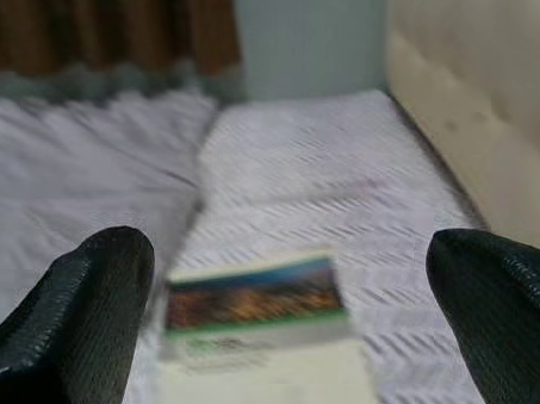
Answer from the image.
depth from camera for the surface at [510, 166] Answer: roughly 0.511 m
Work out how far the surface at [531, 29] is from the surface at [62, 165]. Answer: roughly 0.755 m
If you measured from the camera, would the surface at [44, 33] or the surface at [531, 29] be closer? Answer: the surface at [531, 29]
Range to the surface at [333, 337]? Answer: roughly 0.487 m
